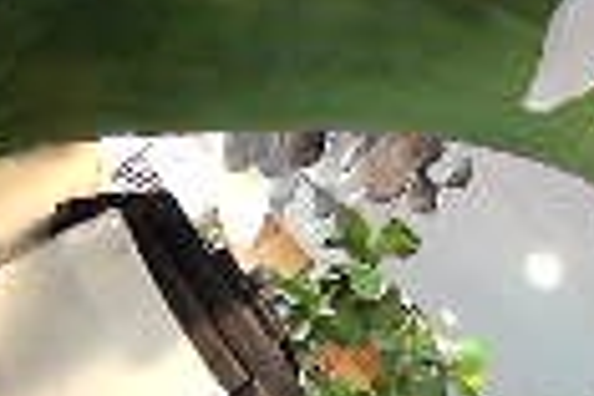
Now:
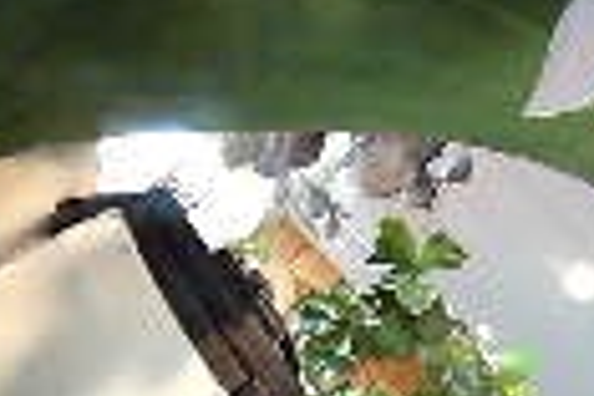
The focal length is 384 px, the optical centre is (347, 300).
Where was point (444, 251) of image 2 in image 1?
[399, 238]
